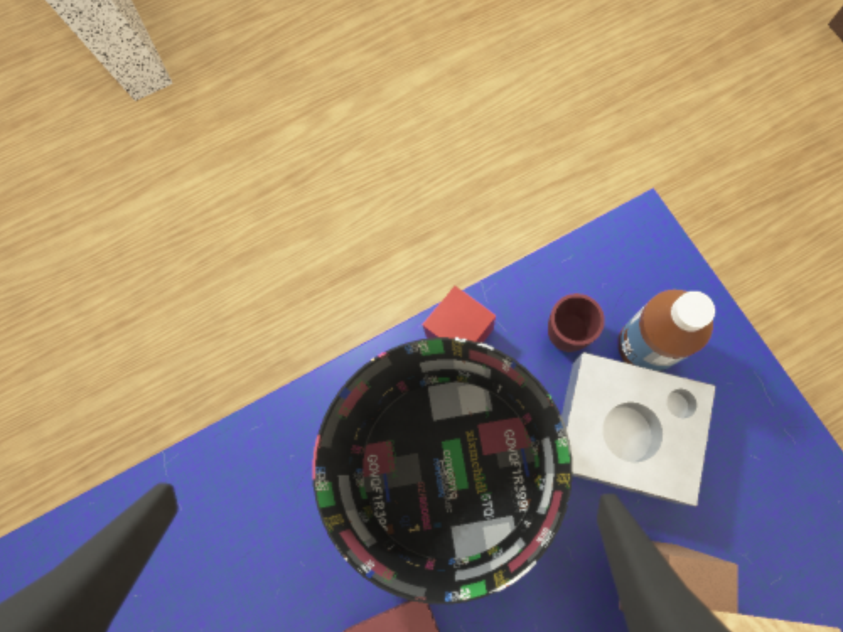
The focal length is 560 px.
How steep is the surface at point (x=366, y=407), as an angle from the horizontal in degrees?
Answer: 87°
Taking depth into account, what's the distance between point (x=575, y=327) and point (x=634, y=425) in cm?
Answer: 11 cm
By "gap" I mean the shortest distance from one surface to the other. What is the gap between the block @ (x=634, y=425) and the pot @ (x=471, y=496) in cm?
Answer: 1 cm
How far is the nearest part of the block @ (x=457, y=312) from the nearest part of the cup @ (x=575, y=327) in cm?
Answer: 5 cm
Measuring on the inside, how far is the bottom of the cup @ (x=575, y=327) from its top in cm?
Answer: 5 cm
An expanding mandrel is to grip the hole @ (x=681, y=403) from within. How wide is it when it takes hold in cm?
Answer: 3 cm
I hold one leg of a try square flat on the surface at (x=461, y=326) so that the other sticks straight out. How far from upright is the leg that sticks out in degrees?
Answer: 0°
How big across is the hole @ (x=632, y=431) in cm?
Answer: 5 cm
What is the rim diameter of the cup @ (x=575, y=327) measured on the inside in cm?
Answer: 4 cm
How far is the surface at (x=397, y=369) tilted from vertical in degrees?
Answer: 2°
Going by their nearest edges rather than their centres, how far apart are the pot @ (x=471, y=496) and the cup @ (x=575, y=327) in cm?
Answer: 7 cm
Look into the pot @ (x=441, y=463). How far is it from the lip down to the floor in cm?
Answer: 15 cm
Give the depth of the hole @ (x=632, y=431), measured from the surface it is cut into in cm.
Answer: 3 cm
